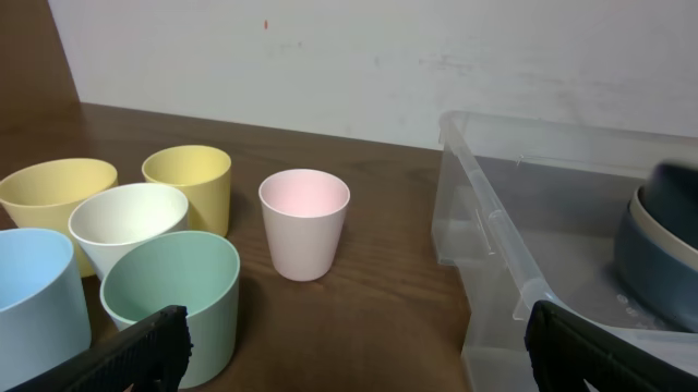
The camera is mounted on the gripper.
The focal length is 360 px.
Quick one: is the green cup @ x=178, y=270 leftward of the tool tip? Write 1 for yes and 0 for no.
1

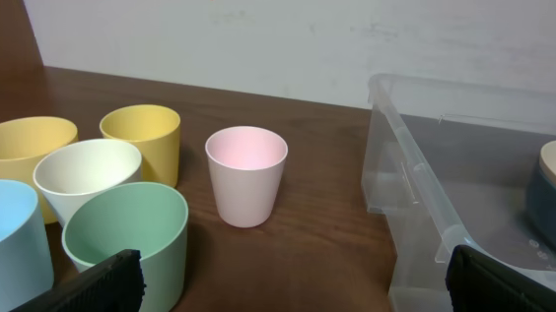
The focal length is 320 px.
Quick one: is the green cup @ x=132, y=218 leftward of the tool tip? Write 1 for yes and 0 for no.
1

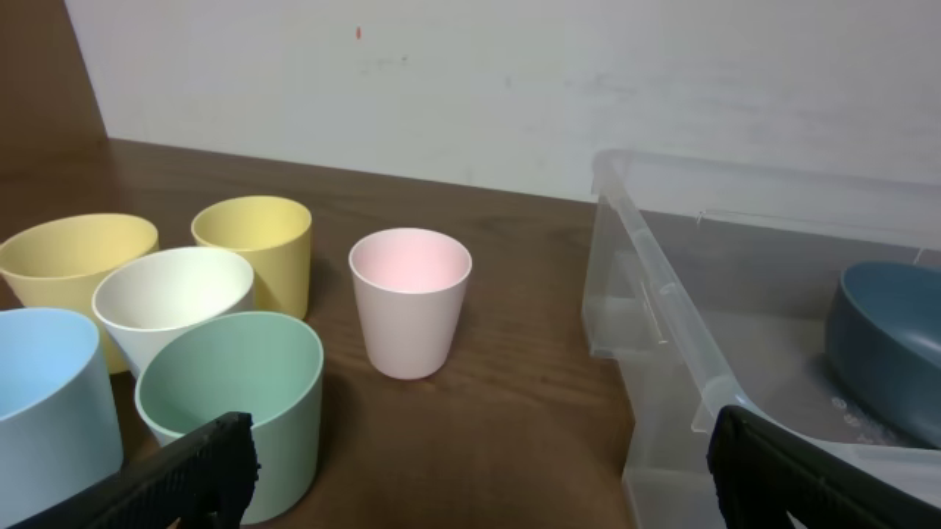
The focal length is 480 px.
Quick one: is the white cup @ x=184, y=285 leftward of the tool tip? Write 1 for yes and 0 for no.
1

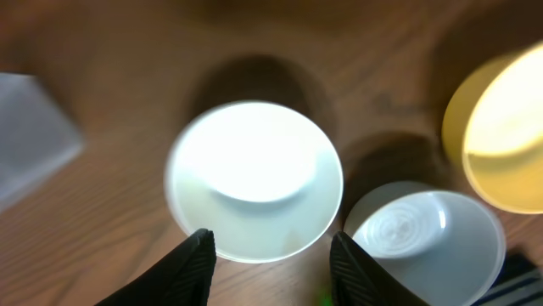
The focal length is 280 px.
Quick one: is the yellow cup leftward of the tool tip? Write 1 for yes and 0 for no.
0

